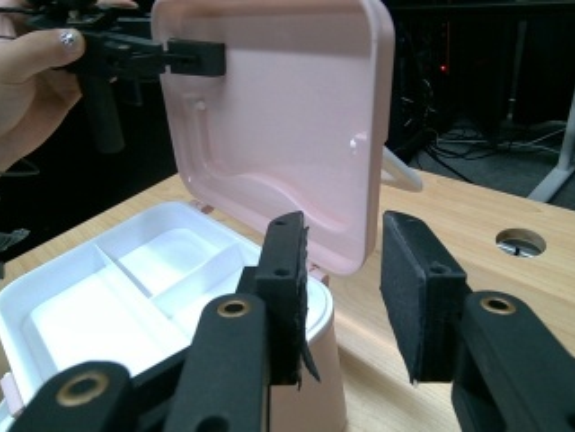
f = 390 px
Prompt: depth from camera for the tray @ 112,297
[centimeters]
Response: approx. 30.6 centimetres

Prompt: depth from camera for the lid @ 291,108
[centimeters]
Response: approx. 25.6 centimetres

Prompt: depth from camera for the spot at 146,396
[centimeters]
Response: approx. 6.2 centimetres

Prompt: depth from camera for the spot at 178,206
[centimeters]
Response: approx. 35.5 centimetres

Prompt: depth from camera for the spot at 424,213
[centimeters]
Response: approx. 48.5 centimetres

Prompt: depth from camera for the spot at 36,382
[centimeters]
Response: approx. 23.3 centimetres

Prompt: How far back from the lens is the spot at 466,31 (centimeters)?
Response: approx. 183.2 centimetres

